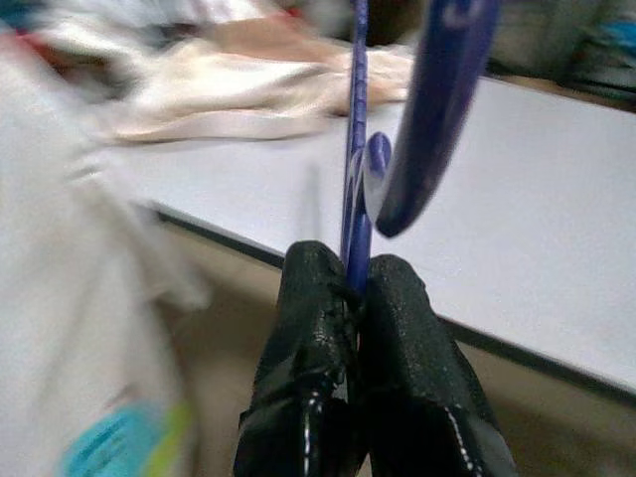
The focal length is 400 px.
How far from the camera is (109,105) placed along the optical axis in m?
0.367

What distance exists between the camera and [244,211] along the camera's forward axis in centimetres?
29.8

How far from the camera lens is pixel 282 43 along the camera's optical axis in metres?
0.430

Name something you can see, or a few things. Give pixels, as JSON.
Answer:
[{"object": "purple wire", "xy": [356, 148]}]

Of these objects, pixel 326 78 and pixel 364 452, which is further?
pixel 326 78

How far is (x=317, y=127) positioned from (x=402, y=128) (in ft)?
1.282

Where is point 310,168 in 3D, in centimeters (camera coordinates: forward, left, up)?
(36.2, 0.3, 6.1)

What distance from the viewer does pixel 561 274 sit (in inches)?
11.60

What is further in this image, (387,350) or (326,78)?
(326,78)

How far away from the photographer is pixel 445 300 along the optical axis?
0.834 ft

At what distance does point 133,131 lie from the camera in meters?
0.357

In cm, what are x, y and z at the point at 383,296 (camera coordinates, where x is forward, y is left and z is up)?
(7.5, -1.3, -1.1)

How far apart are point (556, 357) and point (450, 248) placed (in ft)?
0.324

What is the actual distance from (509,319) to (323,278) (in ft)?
0.700

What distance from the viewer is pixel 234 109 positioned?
0.400m

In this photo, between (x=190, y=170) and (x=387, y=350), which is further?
(x=190, y=170)

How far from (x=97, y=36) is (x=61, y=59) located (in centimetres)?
4.0

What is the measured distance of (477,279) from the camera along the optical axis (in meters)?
0.276
